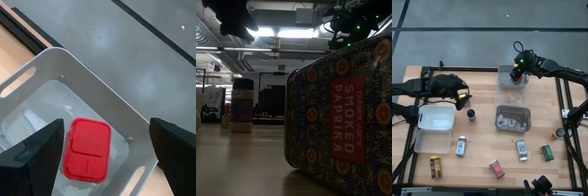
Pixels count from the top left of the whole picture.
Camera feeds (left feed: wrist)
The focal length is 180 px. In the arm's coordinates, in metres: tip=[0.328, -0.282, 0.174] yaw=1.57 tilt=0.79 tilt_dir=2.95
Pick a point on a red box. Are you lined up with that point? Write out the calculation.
Red box: pixel (88, 149)
Going straight down, the gripper lands at: (82, 148)
Offset right in the picture ≈ 0.006 m
Offset up in the picture ≈ 0.000 m
Picture right, in the arm's axes = (cos(yaw), sin(yaw)) = (cos(1.57), sin(1.57)) = (0.001, 1.000)
Picture up, in the arm's axes = (-sin(yaw), cos(yaw)) = (-1.000, 0.001)
Move = offset right * picture right + offset up * picture up = 0.006 * (0.001, 1.000) + 0.000 * (-1.000, 0.001) = (0.000, 0.006) m
Target = tip + move = (0.328, -0.282) + (0.000, 0.006) = (0.328, -0.276) m
Distance to move = sqrt(0.000^2 + 0.006^2) = 0.006 m
Lined up (within 0.02 m)? 0.006 < 0.02, so yes
